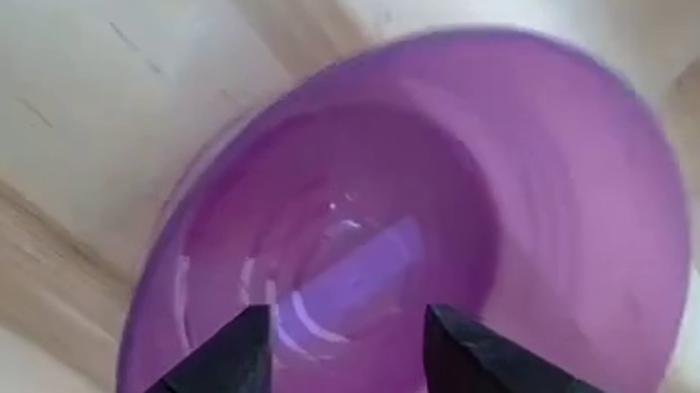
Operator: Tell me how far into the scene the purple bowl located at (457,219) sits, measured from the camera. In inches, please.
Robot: 6.6 in.
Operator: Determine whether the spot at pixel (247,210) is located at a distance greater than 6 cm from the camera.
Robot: Yep.
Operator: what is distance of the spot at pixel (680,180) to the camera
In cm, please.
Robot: 20.2 cm.
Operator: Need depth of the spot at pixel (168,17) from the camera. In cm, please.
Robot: 12.4 cm.
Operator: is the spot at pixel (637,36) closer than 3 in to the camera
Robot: Nope.
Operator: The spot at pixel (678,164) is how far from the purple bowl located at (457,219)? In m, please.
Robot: 0.084 m.
